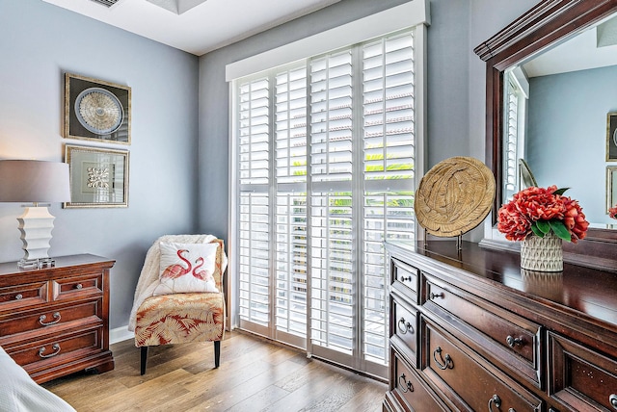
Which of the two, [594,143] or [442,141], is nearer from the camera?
[594,143]

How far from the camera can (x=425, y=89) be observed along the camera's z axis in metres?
2.36

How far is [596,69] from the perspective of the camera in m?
1.36

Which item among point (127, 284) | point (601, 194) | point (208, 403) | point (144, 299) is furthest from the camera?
point (127, 284)

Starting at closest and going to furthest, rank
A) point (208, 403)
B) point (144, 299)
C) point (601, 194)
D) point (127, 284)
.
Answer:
point (601, 194)
point (208, 403)
point (144, 299)
point (127, 284)

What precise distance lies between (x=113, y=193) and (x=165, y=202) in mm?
493

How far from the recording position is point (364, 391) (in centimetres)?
243

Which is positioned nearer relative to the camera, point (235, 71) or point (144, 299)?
point (144, 299)

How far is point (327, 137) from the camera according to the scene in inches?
111

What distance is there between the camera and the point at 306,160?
9.81ft

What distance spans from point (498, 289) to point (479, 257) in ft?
1.73

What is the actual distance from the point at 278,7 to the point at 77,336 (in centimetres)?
277

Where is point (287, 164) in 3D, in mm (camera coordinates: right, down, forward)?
(-169, -341, 3109)

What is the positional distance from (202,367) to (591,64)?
281 cm

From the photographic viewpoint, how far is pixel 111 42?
3.22 metres

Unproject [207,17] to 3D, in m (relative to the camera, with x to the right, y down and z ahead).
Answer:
(-0.81, -1.51, 3.07)

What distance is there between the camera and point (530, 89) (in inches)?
66.4

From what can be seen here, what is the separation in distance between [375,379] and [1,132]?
3.10m

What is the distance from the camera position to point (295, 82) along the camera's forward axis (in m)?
3.05

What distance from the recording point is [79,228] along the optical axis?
3070 mm

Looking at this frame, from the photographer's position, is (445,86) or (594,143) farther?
(445,86)

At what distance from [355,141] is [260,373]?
1.76 meters

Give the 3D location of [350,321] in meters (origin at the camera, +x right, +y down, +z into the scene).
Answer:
(0.30, 0.82, 2.69)
